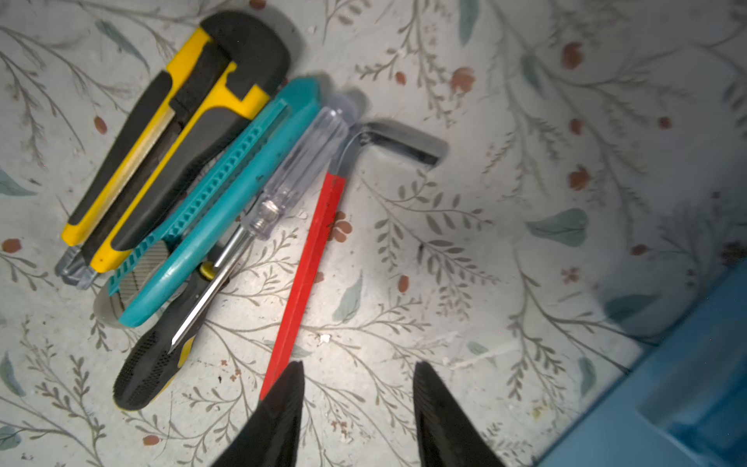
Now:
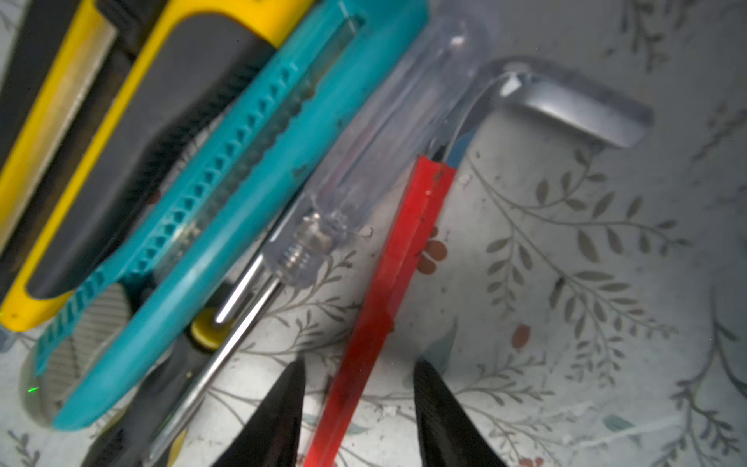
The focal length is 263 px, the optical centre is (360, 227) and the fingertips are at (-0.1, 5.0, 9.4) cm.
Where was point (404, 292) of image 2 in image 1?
[323, 249]
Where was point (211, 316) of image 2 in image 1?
[211, 264]
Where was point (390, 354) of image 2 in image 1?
[322, 296]
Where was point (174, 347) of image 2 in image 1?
[190, 279]
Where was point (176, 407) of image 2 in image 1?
[188, 315]
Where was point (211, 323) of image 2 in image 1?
[212, 267]
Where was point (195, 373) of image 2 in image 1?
[200, 294]
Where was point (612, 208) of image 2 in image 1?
[443, 201]
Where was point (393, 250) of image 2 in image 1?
[316, 225]
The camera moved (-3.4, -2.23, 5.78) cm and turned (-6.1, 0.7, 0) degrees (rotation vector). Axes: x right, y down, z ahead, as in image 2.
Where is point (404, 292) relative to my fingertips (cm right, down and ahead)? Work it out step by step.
Match in image 1: (323, 249)
Lens distortion: small
Without the rotation = (323, 249) rotated by (6.1, -0.7, 0) degrees = (320, 221)
Parallax in x = 320 − 404 = -84 px
Pixels from centre = 320 − 360 = -40 px
Depth = (focal length × move right − pixels from centre × move ahead) ÷ parallax = (263 × (-3.4) − (-40) × 5.78) ÷ (-84) = (-894.2 − (-231.2)) ÷ (-84) = -663 ÷ (-84) = 7.9 cm
Right of the camera ≈ 1.3 cm
Down from the camera ≈ 1.8 cm
Offset = (right, down, depth) − fingertips = (1.3, 1.8, 7.9) − (-0.1, 5.0, 9.4) = (1.4, -3.2, -1.5) cm
Is that point where the fingertips would close? no
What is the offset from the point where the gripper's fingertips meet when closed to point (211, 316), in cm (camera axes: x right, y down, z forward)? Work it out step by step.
Match in image 1: (211, 264)
Lens distortion: small
Without the rotation = (211, 264) rotated by (6.1, -0.7, 0) degrees = (208, 236)
Parallax in y = 236 − 316 = -80 px
Pixels from centre = 236 − 227 = 9 px
Depth = (focal length × move down − pixels from centre × move ahead) ÷ parallax = (263 × (-2.23) − 9 × 5.78) ÷ (-80) = (-586.49 − 52.02) ÷ (-80) = -638.51 ÷ (-80) = 8.0 cm
Right of the camera ≈ -4.5 cm
Down from the camera ≈ 2.5 cm
Offset = (right, down, depth) − fingertips = (-4.5, 2.5, 8.0) − (-0.1, 5.0, 9.4) = (-4.4, -2.5, -1.4) cm
Is that point where the fingertips would close? no
